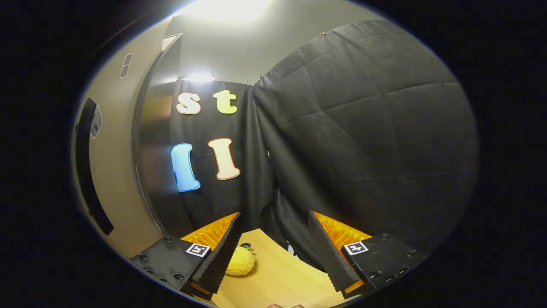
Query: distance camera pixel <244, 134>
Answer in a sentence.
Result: The distance from the camera to pixel <244, 134> is 108.2 cm.
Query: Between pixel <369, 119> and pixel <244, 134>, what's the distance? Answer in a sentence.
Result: The actual distance between pixel <369, 119> and pixel <244, 134> is close to 90.3 cm.
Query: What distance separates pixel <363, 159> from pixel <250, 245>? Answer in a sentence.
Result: The vector from pixel <363, 159> to pixel <250, 245> has a length of 77.2 cm.
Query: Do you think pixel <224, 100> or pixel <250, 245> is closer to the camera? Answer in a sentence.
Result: Between pixel <224, 100> and pixel <250, 245>, the one more in the foreground is pixel <250, 245>.
